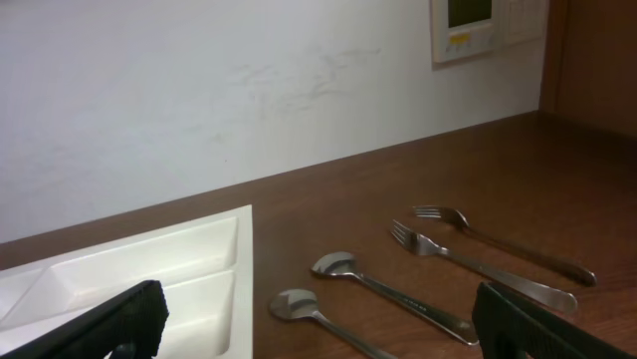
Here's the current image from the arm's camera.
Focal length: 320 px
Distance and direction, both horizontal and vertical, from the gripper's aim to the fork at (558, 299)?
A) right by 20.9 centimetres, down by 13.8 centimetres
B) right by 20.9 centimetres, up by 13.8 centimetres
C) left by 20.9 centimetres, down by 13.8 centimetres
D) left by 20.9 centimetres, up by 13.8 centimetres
A
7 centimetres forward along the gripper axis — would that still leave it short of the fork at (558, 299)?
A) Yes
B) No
A
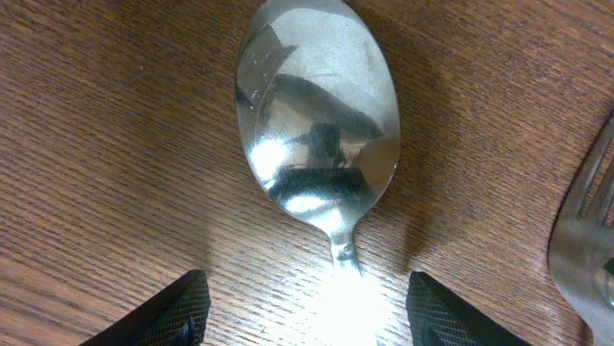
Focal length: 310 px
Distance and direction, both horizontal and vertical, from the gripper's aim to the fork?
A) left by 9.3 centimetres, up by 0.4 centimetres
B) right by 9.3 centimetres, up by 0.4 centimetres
B
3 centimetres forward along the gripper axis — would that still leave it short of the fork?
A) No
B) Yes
A
